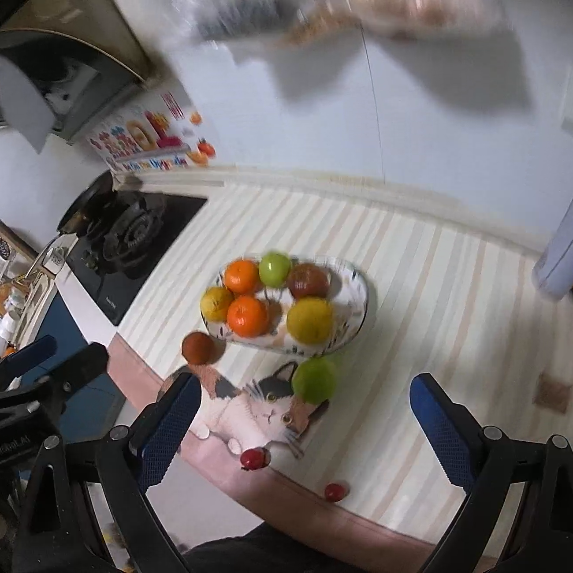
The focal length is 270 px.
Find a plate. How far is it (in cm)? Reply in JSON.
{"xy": [349, 285], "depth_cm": 40.4}
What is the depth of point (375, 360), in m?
0.358
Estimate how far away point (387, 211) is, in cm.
47.4
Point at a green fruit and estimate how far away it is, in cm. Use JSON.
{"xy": [314, 381], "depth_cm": 31.7}
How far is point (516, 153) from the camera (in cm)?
24.6
